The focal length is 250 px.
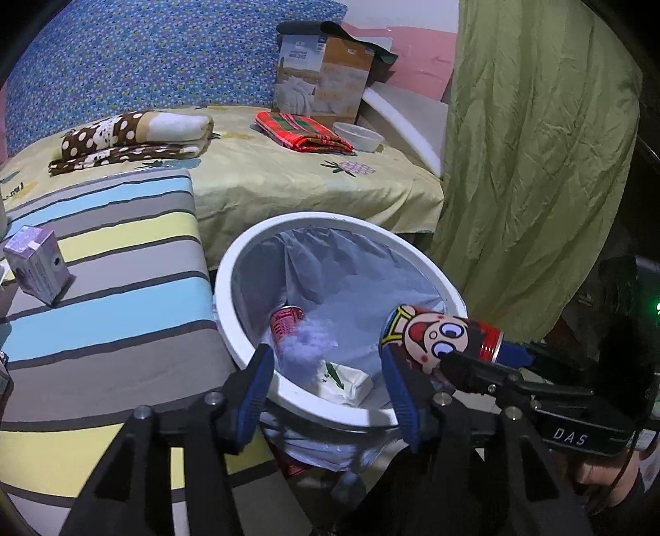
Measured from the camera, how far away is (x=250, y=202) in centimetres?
49.6

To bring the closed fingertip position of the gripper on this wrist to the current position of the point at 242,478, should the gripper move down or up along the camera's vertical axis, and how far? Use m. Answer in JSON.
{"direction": "down", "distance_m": 0.069}

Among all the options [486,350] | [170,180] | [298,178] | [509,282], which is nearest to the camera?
[486,350]

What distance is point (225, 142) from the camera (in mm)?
644

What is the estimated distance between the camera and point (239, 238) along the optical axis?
22.5 centimetres

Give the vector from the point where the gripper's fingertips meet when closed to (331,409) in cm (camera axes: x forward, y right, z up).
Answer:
(0.7, 0.3, -4.0)

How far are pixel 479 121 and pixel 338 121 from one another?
0.680 metres

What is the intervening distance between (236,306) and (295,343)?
136 mm

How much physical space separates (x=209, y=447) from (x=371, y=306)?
0.949 feet

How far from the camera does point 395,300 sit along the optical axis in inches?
12.15

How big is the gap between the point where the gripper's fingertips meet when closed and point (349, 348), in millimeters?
207

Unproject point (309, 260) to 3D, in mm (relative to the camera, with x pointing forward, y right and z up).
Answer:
(318, -22, 29)

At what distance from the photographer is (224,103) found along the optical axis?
40.40 inches

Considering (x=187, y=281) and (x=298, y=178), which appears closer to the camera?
(x=187, y=281)

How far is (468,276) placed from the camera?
0.848 meters

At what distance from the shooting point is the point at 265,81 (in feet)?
3.415

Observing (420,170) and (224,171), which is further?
(420,170)

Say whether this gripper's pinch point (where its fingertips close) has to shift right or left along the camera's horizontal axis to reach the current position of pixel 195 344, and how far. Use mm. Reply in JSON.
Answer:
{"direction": "left", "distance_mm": 87}

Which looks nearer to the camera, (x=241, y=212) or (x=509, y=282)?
(x=241, y=212)

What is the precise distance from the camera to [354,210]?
0.658 meters

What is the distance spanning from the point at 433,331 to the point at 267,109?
4.839ft

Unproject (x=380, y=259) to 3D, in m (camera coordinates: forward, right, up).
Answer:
(0.320, 0.068, 0.031)

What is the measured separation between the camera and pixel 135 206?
8.96 inches

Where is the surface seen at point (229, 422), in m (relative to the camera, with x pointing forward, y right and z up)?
(0.068, -0.031, -0.044)

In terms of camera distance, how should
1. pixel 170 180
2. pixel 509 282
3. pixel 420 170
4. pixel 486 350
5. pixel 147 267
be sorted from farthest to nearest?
1. pixel 420 170
2. pixel 509 282
3. pixel 170 180
4. pixel 147 267
5. pixel 486 350

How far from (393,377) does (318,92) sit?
118.1cm

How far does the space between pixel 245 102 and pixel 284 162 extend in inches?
35.21
